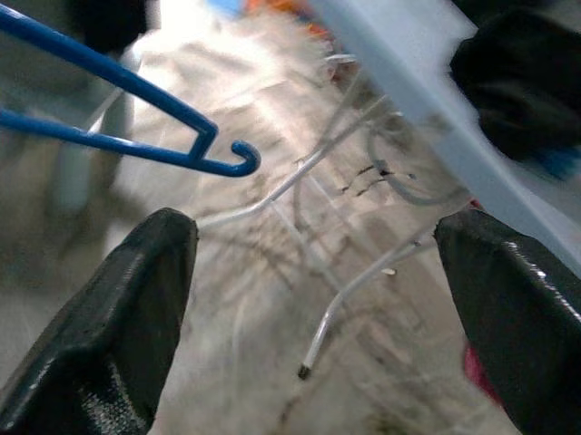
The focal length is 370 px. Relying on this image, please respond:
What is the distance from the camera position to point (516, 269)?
7.0 centimetres

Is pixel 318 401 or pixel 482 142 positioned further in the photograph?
pixel 318 401

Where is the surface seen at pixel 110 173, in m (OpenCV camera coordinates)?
(-0.479, -0.107, 0.974)

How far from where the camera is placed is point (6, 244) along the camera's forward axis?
0.80m

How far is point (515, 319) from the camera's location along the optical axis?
6.9cm

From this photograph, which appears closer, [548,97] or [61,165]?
[548,97]

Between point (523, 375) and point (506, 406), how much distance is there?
0.40 inches

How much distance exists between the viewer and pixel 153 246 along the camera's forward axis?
74 mm

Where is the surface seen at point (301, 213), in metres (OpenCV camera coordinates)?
(0.039, -0.001, 1.266)

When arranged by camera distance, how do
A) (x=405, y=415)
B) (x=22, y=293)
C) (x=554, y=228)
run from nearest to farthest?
(x=554, y=228), (x=22, y=293), (x=405, y=415)

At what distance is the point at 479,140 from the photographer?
0.45 meters

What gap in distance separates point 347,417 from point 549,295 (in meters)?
1.01

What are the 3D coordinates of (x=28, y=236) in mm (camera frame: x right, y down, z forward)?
(-592, 50, 826)

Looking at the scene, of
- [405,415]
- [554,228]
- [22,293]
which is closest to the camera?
[554,228]

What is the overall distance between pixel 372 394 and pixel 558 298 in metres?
1.08

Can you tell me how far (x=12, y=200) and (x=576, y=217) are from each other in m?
1.09

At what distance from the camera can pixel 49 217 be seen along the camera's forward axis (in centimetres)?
85.7

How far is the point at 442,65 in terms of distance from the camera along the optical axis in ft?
1.80

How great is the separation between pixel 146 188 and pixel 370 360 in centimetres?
80.4

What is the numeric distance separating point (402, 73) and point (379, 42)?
4.9 centimetres

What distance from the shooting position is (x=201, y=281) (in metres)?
0.94

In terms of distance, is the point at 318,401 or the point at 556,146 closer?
the point at 556,146

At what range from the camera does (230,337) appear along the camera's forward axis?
89.7cm
